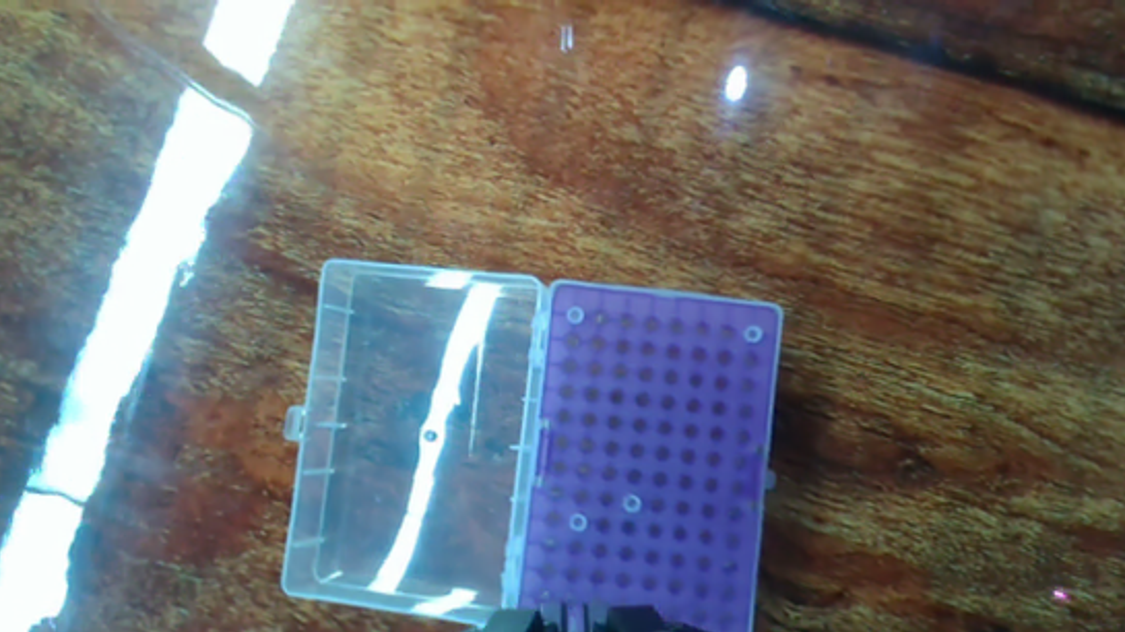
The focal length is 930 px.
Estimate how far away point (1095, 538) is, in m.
0.365
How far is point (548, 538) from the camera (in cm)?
32.2
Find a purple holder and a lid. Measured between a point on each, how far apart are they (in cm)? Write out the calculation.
Purple holder: at (659, 378), depth ~ 32.5 cm
Lid: at (407, 426), depth ~ 36.8 cm
Offset across the image ~ 9.8 cm
Depth offset = 36.8 - 32.5 = 4.3 cm
Straight-line distance = sqrt(offset across the image**2 + depth offset**2) = sqrt(9.8**2 + 4.3**2) = 10.7 cm
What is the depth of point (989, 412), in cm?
36.8
